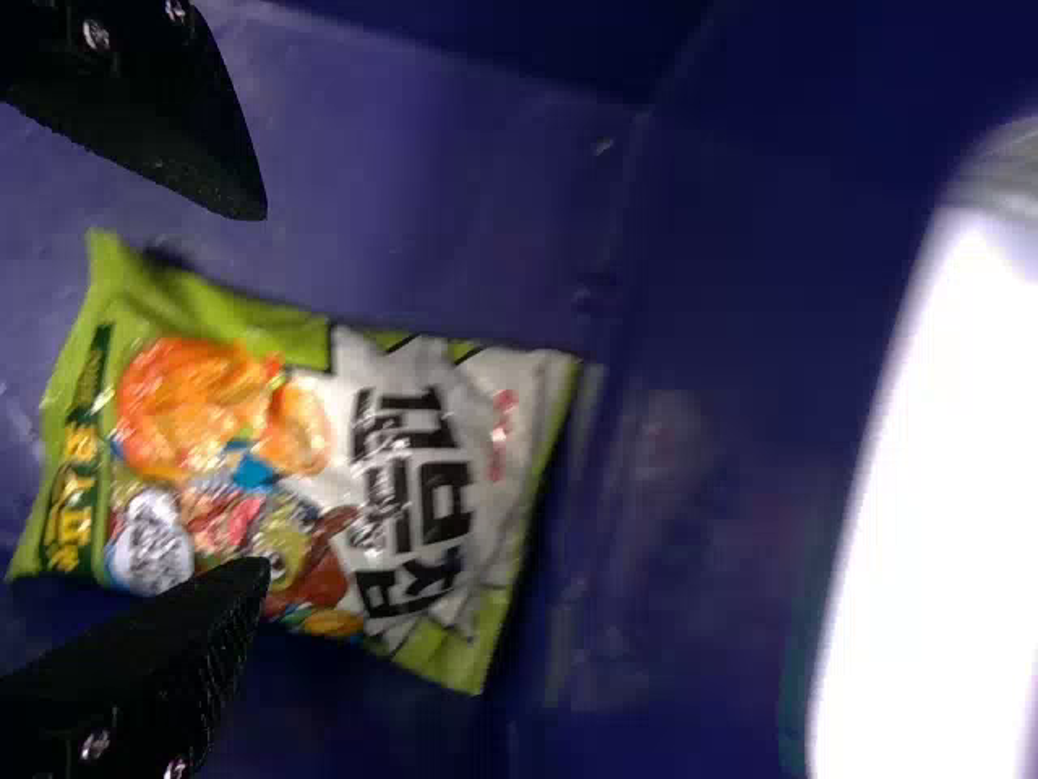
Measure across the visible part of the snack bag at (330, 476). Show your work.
Actual size: about 23.7 cm
Endpoints: (41, 401), (529, 529)
Size in the image = sqrt((529 - 41)^2 + (529 - 401)^2) = 505 px
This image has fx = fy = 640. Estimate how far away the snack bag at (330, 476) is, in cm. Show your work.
Depth = focal length * actual size / size in the image = 640 * 23.7 / 505 = 30.0 cm
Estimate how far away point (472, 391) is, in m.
0.306
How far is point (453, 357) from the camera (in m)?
0.313
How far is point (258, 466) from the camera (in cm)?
28.4
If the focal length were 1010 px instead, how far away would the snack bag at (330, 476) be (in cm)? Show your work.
Depth = focal length * actual size / size in the image = 1010 * 23.7 / 505 = 47.4 cm
